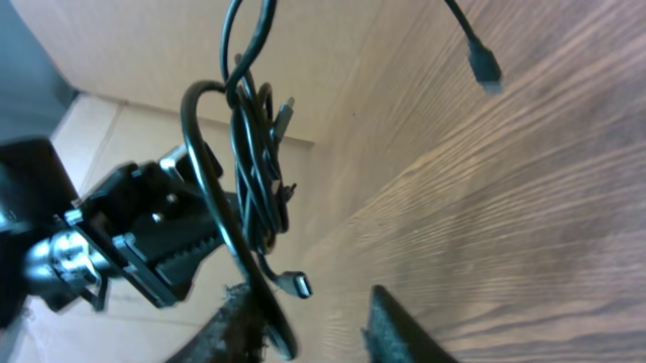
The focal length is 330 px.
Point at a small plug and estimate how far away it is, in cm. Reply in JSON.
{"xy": [486, 67], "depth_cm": 28.6}
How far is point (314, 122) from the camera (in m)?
1.009
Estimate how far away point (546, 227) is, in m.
0.206
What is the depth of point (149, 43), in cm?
77.6
